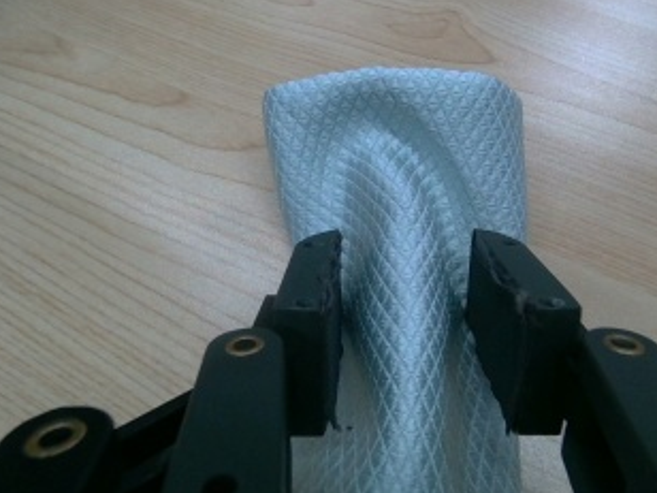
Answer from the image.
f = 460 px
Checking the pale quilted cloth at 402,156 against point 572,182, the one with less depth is the pale quilted cloth at 402,156.
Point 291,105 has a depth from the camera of 104 mm.
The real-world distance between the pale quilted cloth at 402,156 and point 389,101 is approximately 12 mm.
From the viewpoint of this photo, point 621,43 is 147 mm away.
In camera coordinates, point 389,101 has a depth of 100 mm.
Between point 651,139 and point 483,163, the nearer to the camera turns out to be point 483,163.
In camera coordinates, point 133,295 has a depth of 120 mm.
